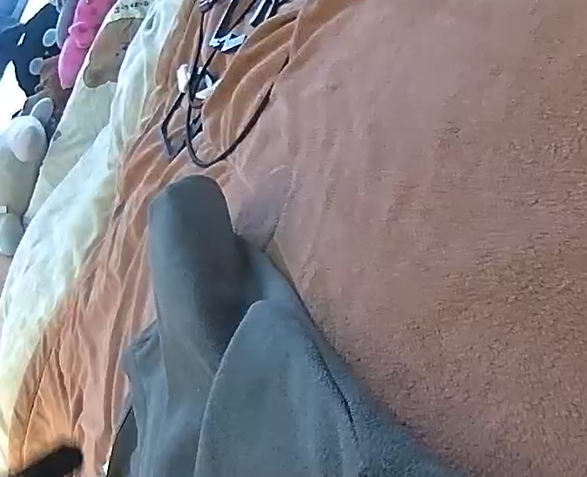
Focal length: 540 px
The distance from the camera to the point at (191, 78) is fifty-six centimetres.
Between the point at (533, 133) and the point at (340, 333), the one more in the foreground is the point at (533, 133).
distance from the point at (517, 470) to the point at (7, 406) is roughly eighty-seven centimetres
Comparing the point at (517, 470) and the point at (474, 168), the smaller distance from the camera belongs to the point at (517, 470).
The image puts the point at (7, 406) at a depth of seventy-eight centimetres.
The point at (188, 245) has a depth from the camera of twenty-five centimetres.
